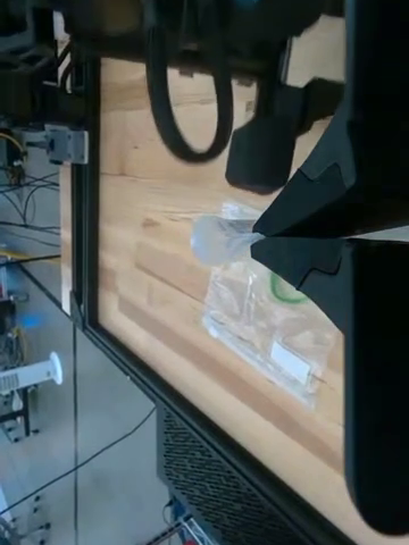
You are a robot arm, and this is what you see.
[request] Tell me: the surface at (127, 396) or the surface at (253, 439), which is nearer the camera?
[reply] The surface at (253, 439).
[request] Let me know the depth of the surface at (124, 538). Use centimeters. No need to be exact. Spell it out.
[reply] Two hundred seventy-two centimetres.
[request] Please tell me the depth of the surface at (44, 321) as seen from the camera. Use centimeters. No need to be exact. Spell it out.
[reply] Three hundred fifty-eight centimetres.
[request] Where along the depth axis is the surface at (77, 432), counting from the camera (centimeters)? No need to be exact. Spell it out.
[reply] Three hundred twenty-four centimetres.
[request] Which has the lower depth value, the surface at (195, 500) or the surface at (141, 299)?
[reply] The surface at (141, 299).
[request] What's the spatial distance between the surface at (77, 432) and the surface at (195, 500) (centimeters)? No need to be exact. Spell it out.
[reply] Two hundred eighty-six centimetres.
